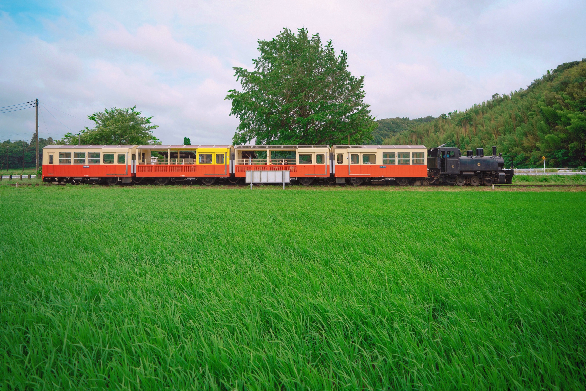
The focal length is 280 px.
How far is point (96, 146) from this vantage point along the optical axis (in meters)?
21.5

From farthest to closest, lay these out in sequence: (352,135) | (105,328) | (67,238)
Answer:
(352,135) > (67,238) > (105,328)

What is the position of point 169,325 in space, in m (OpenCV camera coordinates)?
(-0.74, 0.78, 1.66)

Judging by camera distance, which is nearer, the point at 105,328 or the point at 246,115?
the point at 105,328

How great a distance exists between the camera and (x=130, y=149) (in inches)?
834

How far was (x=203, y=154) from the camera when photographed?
69.4ft

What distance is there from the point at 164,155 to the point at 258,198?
13679 millimetres

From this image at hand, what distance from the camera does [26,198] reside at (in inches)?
427

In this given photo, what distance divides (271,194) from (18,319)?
39.5 feet

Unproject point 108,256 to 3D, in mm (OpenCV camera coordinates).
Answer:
(-2071, 688, 3090)

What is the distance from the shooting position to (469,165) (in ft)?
68.1

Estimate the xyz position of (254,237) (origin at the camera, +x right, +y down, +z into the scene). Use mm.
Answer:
(-571, 615, 4062)

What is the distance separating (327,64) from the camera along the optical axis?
2539cm

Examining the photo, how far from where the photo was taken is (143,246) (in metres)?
3.56

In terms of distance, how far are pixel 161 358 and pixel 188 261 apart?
5.53 ft

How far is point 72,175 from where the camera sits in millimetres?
21016

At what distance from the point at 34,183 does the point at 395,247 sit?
29.1m

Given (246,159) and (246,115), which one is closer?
(246,159)

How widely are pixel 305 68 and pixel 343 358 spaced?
26.9 m

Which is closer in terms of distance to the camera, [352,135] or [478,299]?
[478,299]

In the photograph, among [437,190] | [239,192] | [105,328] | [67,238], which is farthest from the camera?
[437,190]

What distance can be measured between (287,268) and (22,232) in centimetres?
453

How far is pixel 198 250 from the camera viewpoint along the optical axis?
3.46 m
